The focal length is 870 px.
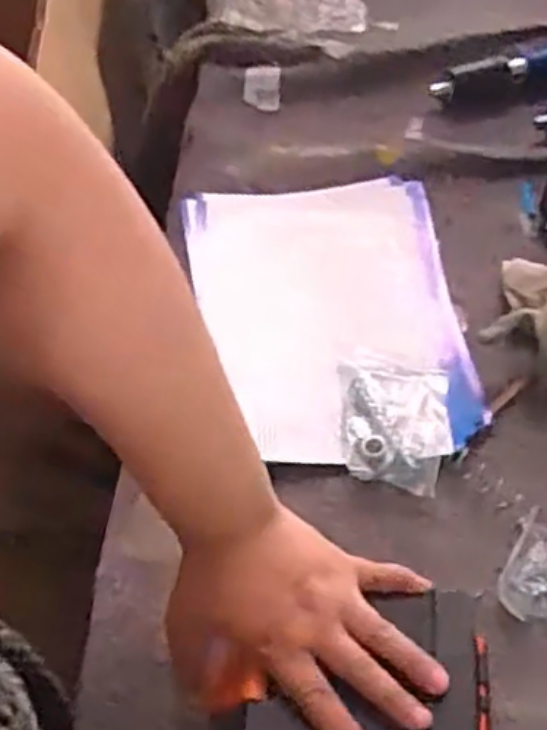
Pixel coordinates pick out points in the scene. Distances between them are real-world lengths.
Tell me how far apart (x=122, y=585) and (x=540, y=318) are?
354 millimetres

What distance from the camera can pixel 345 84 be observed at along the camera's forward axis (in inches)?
33.94

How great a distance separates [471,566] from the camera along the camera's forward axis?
574mm

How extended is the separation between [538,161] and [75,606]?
0.58 meters

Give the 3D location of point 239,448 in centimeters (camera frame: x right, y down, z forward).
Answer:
(-1.7, 4.6, 47.0)

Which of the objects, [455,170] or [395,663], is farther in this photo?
[455,170]

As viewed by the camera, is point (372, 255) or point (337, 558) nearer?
point (337, 558)

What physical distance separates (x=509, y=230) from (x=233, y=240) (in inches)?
9.59

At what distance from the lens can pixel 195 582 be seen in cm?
48.7

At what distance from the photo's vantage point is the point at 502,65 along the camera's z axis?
33.87 inches

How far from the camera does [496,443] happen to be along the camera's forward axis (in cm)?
63.9

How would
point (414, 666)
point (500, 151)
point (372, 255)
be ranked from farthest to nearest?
point (500, 151), point (372, 255), point (414, 666)

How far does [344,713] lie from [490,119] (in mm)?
598

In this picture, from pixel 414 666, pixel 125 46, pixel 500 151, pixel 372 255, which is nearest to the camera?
pixel 414 666

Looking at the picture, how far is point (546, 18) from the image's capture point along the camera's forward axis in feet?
3.04

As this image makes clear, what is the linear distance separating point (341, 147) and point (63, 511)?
417 millimetres

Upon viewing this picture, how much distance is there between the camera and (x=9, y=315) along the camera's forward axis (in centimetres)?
41.3

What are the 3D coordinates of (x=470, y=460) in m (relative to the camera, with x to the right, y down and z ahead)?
(0.144, 0.070, 0.616)

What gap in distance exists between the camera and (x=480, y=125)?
840 mm

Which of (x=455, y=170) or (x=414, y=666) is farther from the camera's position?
(x=455, y=170)

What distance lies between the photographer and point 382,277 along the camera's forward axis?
718 mm

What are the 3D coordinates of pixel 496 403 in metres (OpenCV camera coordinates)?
(0.172, 0.030, 0.651)

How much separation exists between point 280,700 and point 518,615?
17.4 centimetres
